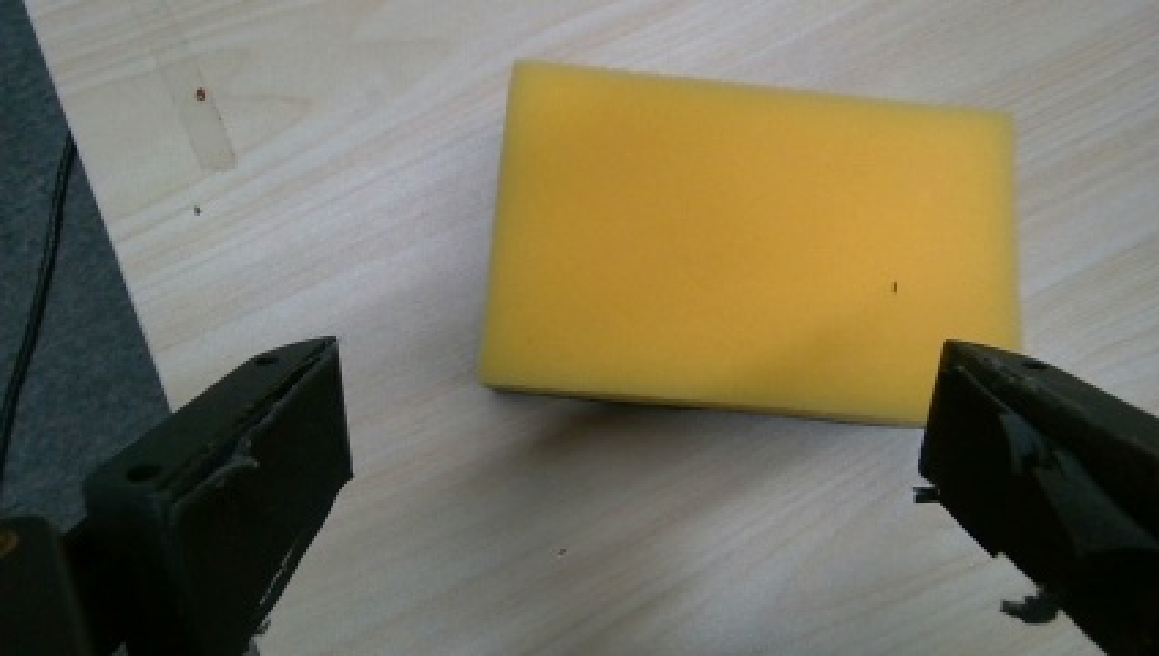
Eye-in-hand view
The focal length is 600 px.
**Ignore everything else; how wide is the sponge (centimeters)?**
7.0 cm

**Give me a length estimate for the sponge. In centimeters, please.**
11.3 cm

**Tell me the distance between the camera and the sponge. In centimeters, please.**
12.4 cm

